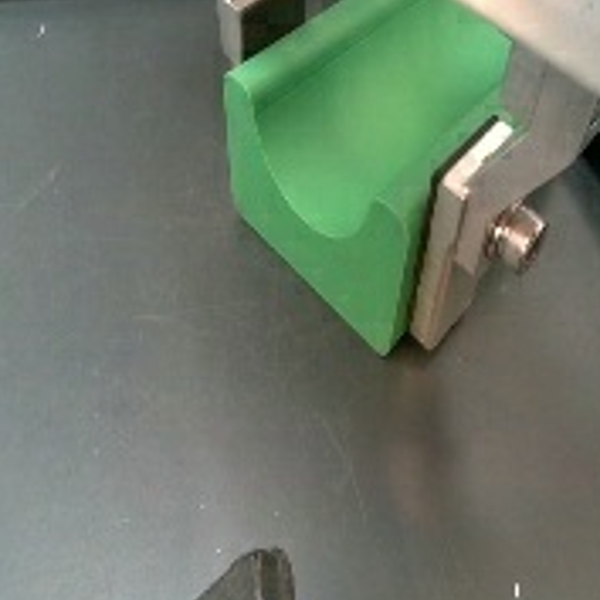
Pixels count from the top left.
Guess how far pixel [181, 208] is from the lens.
6.4in.

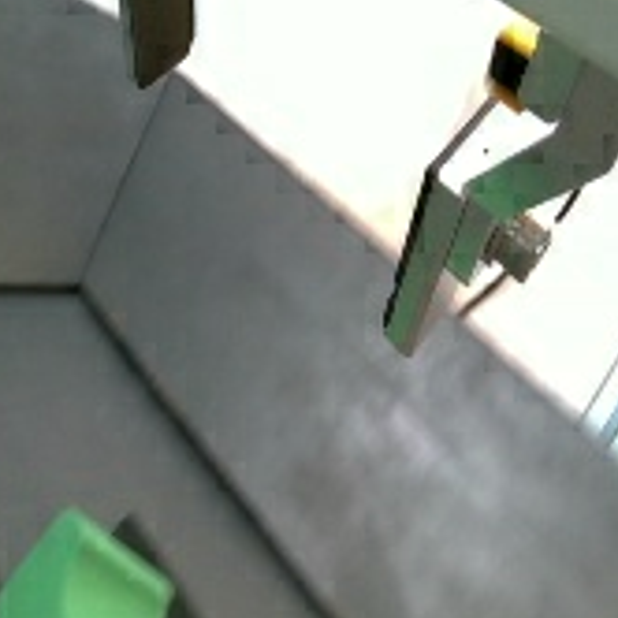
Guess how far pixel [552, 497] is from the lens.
16.4in.

